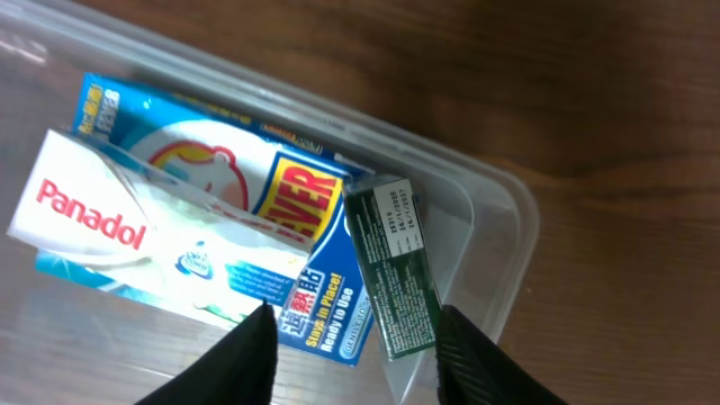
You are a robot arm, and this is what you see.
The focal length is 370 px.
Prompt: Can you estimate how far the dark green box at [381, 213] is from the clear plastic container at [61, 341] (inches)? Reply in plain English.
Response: Measured point to point, the clear plastic container at [61, 341] and the dark green box at [381, 213] are 8.6 in apart.

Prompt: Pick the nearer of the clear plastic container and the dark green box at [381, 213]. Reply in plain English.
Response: Comparing how far the clear plastic container and the dark green box at [381, 213] are from the camera, the nearer is the dark green box.

